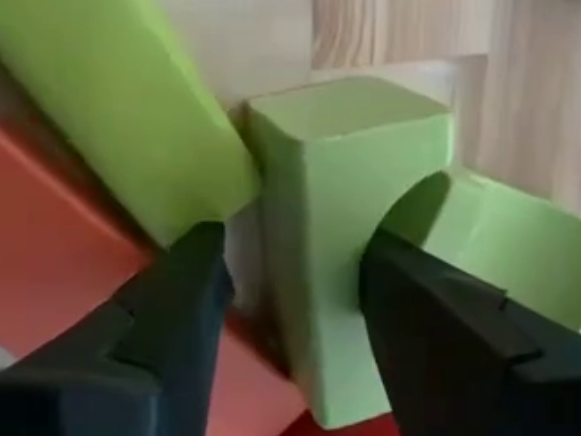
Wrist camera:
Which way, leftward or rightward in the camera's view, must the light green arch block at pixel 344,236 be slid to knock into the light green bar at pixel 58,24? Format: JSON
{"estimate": "leftward"}
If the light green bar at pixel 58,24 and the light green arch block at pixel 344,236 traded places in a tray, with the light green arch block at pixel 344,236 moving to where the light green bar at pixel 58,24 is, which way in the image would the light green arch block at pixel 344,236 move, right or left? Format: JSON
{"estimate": "left"}
